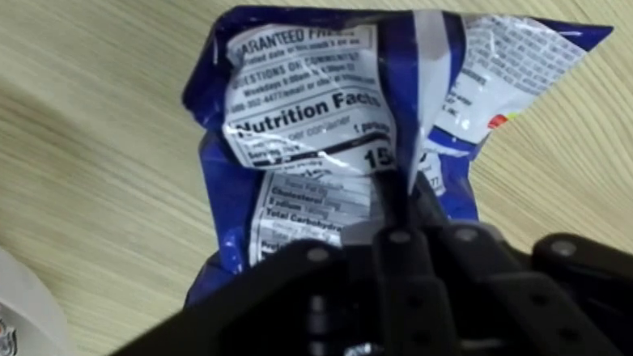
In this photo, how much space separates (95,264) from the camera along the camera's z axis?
1.160ft

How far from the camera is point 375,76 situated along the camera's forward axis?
0.487 ft

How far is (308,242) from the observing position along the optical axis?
0.12 meters

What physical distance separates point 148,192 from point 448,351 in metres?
0.28

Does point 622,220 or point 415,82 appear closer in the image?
point 415,82

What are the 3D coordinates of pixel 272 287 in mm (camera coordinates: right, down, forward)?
(-8, 20, 109)

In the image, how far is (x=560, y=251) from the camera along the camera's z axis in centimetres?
12.3

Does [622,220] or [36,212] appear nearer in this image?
[36,212]

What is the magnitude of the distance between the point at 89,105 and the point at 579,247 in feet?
0.84

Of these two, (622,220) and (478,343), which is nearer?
(478,343)

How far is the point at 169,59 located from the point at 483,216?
0.835 ft

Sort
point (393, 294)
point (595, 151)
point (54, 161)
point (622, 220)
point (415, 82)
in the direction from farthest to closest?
point (622, 220) > point (595, 151) > point (54, 161) > point (415, 82) > point (393, 294)

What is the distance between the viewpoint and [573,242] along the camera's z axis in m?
0.12

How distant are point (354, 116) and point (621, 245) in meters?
0.44

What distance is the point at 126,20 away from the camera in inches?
11.42

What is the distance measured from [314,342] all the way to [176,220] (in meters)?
0.24

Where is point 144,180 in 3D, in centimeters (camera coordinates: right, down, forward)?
(-9.8, 0.1, 33.5)

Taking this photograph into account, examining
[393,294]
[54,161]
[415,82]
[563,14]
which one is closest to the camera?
[393,294]

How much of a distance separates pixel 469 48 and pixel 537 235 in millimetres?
350

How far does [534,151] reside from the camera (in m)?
0.42

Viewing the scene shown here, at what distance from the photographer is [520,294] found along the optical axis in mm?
102

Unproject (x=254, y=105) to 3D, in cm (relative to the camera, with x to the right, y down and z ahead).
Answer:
(-1.6, -1.9, 15.4)

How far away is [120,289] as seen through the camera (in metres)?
0.37
